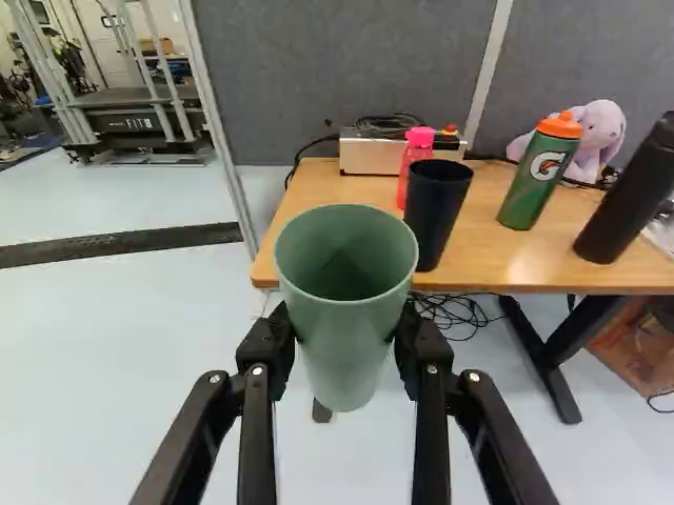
how far is the spot at 152,213 from the plush toy near 601,132 in real life
Options: 45.9 in | 98.1 in | 67.1 in | 31.4 in
-> 98.1 in
Depth to the green cup near 343,363, please.
Options: 6.0 in | 2.5 in | 3.9 in
-> 6.0 in
the spot at 152,213 further from lens than the plush toy near 601,132
Options: No | Yes
-> Yes
Tell me how far into the scene the box near 370,157 sits, measured from the camera.
Options: 57.8 in | 27.6 in
-> 27.6 in
Please give distance of the box near 370,157 from the green cup near 343,363.
Options: 25.9 in | 53.5 in | 228.3 in | 110.5 in
-> 25.9 in
